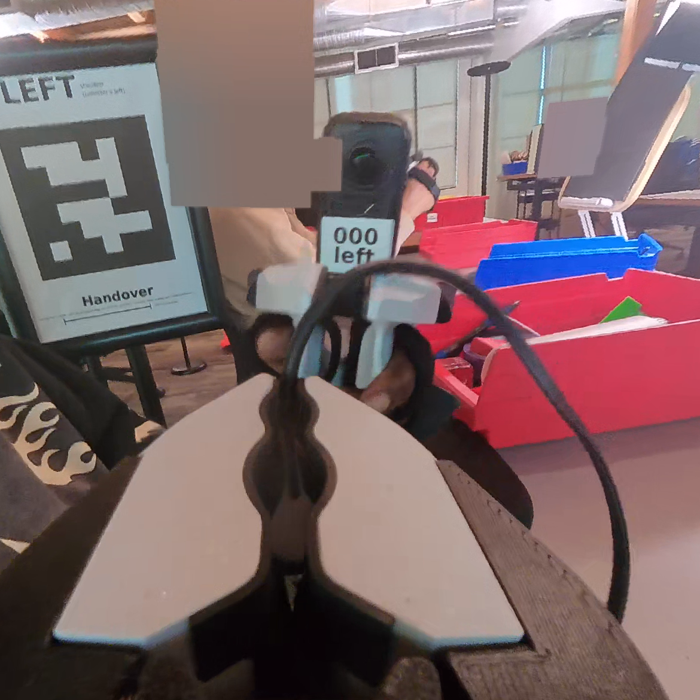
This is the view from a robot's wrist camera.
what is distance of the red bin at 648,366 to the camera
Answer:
44.9 cm
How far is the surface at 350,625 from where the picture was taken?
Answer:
6.5 cm
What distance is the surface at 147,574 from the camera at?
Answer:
6.5 cm
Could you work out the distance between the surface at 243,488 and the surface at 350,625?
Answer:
3.0 cm
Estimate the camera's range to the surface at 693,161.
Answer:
416.8 cm
